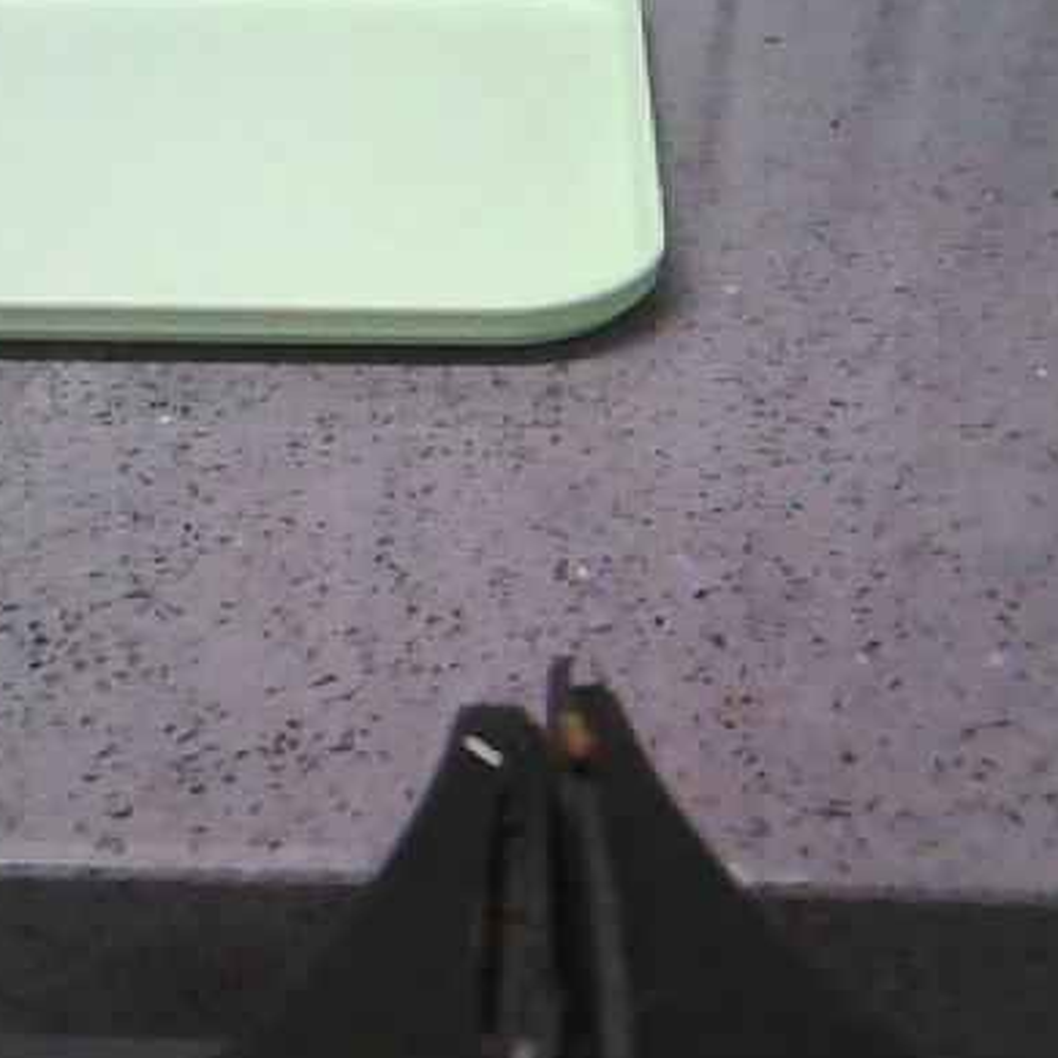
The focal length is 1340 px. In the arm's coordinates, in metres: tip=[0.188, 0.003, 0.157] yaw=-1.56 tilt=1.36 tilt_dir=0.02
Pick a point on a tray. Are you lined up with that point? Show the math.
Tray: pixel (63, 148)
Spot straight below the gripper: below the image
Offset right in the image ≈ -0.133 m
Offset up in the image ≈ 0.280 m
Image right, in the arm's axes = (cos(yaw), sin(yaw)) = (cos(-1.56), sin(-1.56)) = (0.011, -1.000)
Image up, in the arm's axes = (-sin(yaw), cos(yaw)) = (1.000, 0.011)
Move = offset right × image right + offset up × image up = -0.133 × (0.011, -1.000) + 0.280 × (1.000, 0.011) = (0.279, 0.136) m
Target = tip + move = (0.188, 0.003) + (0.279, 0.136) = (0.467, 0.139) m
Distance to move = √(0.279² + 0.136²) = 0.310 m
Lined up (within 0.02 m)? 0.310 ≥ 0.02, so no
